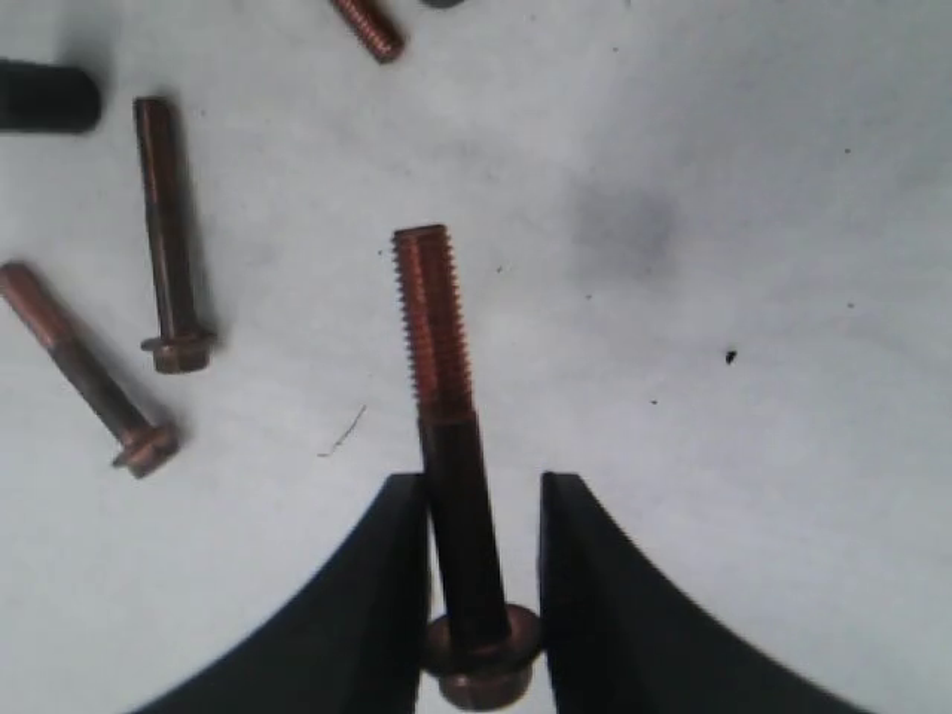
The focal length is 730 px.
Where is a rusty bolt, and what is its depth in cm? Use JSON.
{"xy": [180, 350], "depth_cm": 20.9}
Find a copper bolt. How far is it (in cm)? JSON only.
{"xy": [372, 26], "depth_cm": 19.0}
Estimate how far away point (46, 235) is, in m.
0.222
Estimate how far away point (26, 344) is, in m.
0.233
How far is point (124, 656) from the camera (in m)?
0.264
